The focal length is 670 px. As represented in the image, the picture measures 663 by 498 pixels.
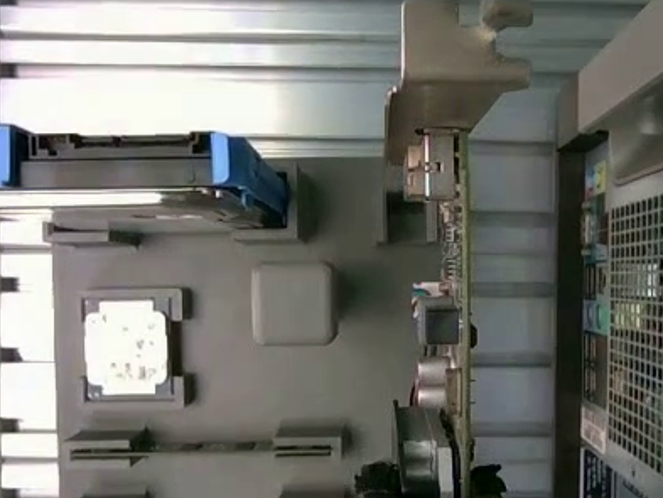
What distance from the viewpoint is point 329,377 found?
370 mm

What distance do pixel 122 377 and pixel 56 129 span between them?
0.146 meters

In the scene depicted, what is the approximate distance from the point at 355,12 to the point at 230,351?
20.3cm

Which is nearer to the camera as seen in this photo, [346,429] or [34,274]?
[346,429]

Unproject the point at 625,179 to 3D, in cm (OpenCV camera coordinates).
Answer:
(13.3, -3.2, 29.2)

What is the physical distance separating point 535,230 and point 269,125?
162 mm

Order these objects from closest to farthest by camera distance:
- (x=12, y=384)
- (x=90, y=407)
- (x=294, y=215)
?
(x=294, y=215), (x=90, y=407), (x=12, y=384)

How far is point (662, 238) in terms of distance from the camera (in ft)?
0.825

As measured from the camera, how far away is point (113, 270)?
380 millimetres

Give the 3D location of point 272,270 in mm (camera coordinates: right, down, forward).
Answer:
(-20, 8, 233)

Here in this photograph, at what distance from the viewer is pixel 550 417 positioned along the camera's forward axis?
0.363 meters

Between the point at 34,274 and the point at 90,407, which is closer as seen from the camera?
the point at 90,407

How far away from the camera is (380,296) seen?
0.370m

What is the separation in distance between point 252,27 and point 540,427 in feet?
0.918

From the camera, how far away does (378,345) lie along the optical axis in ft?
1.211

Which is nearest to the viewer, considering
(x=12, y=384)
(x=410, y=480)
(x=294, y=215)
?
(x=410, y=480)

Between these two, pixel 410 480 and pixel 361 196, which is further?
pixel 361 196

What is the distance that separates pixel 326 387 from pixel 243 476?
6.8 centimetres

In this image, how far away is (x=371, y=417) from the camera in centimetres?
36.8

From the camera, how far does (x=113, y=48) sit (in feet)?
1.295

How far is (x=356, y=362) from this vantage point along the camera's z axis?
36.9cm

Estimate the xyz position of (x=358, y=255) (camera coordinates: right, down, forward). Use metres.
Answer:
(0.016, 0.004, 0.372)

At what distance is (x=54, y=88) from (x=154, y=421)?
0.196m
